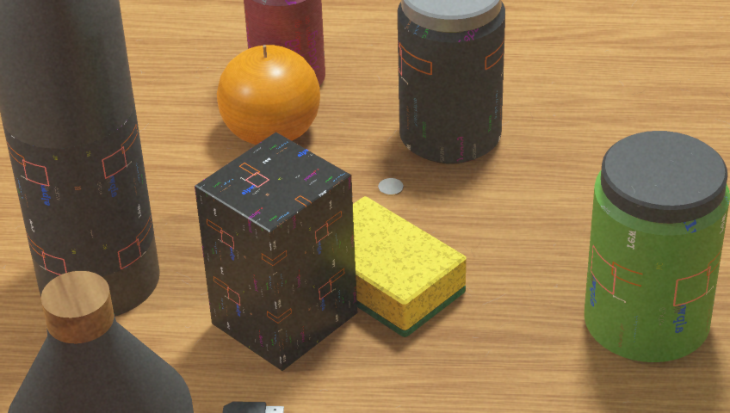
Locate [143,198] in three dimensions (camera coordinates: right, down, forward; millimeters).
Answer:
(-153, -6, 1122)

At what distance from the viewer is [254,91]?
1245mm

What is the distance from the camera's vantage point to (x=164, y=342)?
1132 millimetres

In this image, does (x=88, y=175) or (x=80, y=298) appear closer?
(x=80, y=298)

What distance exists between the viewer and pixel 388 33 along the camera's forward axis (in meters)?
1.412

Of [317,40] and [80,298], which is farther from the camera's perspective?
[317,40]

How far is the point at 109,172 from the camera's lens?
1.077m

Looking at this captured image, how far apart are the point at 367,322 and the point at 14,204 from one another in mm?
303

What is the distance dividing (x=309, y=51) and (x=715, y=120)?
33.1 centimetres

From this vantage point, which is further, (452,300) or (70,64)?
(452,300)

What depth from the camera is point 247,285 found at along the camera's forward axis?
108.0cm

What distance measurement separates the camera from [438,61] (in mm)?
1204

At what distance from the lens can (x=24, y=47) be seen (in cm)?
100.1

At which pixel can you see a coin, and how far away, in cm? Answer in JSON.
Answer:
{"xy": [391, 187], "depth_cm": 125.0}

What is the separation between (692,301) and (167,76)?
0.518m

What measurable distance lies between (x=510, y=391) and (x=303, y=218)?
0.604 feet

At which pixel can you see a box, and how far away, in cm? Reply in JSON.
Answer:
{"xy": [278, 249], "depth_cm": 104.0}

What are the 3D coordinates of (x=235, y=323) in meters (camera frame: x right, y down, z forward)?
(-0.089, 0.080, 1.119)

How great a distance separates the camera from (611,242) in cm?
104.8
